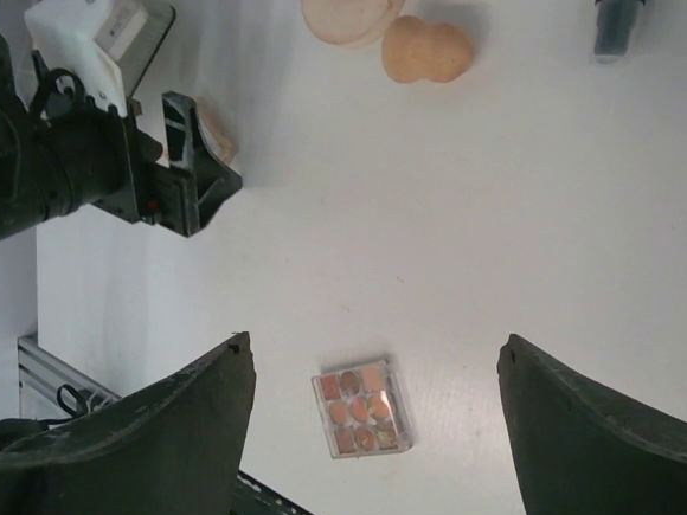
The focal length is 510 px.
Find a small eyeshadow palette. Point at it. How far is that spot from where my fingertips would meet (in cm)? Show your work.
Where the fingertips would meet: pixel (376, 342), depth ~ 14.9 cm
Small eyeshadow palette: pixel (365, 423), depth ~ 37.5 cm
Ahead = object depth - fingertip depth = 37.5 - 14.9 = 22.6 cm
Right of the fingertips ~ -1.1 cm
Down from the fingertips ~ 8.5 cm
Total distance = sqrt(ahead**2 + right**2 + down**2) = sqrt(22.6**2 + (-1.1)**2 + 8.5**2) = 24.2 cm
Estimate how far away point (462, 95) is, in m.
0.312
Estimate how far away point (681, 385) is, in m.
0.256
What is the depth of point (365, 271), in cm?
36.9
